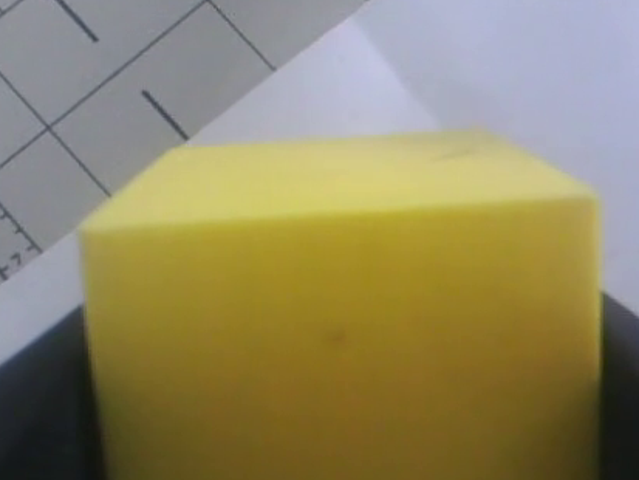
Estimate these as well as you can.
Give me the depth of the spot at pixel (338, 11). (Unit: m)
0.191 m
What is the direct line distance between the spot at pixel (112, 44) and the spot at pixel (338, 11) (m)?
0.059 m
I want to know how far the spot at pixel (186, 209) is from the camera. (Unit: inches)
3.8 in
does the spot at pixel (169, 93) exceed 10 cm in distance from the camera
yes
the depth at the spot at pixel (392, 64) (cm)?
18.9 cm
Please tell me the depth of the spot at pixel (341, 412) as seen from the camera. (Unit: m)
0.092 m
